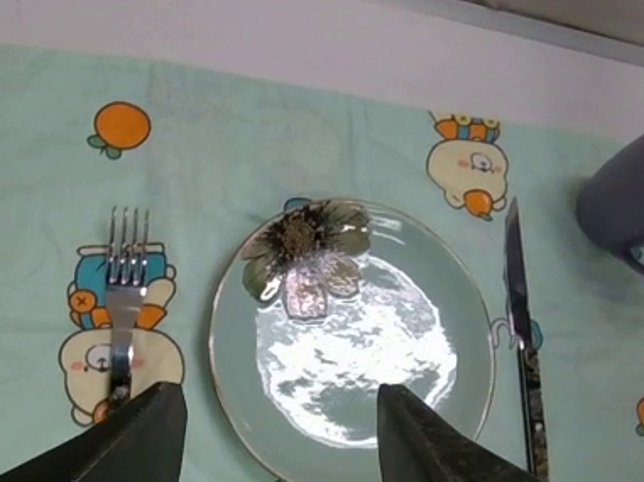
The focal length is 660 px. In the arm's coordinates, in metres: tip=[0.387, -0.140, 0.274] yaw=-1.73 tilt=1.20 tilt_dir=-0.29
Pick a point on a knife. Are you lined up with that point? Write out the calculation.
Knife: pixel (521, 330)
Where the gripper would land if lowered vertically: (154, 471)
Gap right in the image ~ 0.260 m
Gap up in the image ~ 0.104 m
Image right, in the arm's axes = (cos(yaw), sin(yaw)) = (cos(-1.73), sin(-1.73)) = (-0.159, -0.987)
Image up, in the arm's axes = (-sin(yaw), cos(yaw)) = (0.987, -0.159)
Move = gap right * image right + gap up * image up = 0.260 * (-0.159, -0.987) + 0.104 * (0.987, -0.159) = (0.061, -0.273) m
Goal = tip + move = (0.387, -0.140) + (0.061, -0.273) = (0.448, -0.413) m
Distance to move = sqrt(0.061**2 + (-0.273)**2) = 0.280 m
Lined up (within 0.02 m)? 0.280 >= 0.02, so no
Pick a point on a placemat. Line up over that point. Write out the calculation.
Placemat: pixel (48, 137)
Where the gripper would land if lowered vertically: (154, 471)
Gap right in the image ~ -0.077 m
Gap up in the image ~ 0.200 m
Image right, in the arm's axes = (cos(yaw), sin(yaw)) = (cos(-1.73), sin(-1.73)) = (-0.159, -0.987)
Image up, in the arm's axes = (-sin(yaw), cos(yaw)) = (0.987, -0.159)
Move = gap right * image right + gap up * image up = -0.077 * (-0.159, -0.987) + 0.200 * (0.987, -0.159) = (0.210, 0.044) m
Goal = tip + move = (0.387, -0.140) + (0.210, 0.044) = (0.597, -0.096) m
Distance to move = sqrt(0.210**2 + 0.044**2) = 0.215 m
Lined up before moving (within 0.02 m)? 0.215 >= 0.02, so no
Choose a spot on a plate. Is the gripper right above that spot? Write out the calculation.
Plate: pixel (343, 298)
Where the gripper would land if lowered vertically: (154, 471)
Gap right in the image ~ 0.118 m
Gap up in the image ~ 0.114 m
Image right, in the arm's axes = (cos(yaw), sin(yaw)) = (cos(-1.73), sin(-1.73)) = (-0.159, -0.987)
Image up, in the arm's axes = (-sin(yaw), cos(yaw)) = (0.987, -0.159)
Move = gap right * image right + gap up * image up = 0.118 * (-0.159, -0.987) + 0.114 * (0.987, -0.159) = (0.094, -0.135) m
Goal = tip + move = (0.387, -0.140) + (0.094, -0.135) = (0.481, -0.275) m
Distance to move = sqrt(0.094**2 + (-0.135)**2) = 0.165 m
Lined up (within 0.02 m)? 0.165 >= 0.02, so no
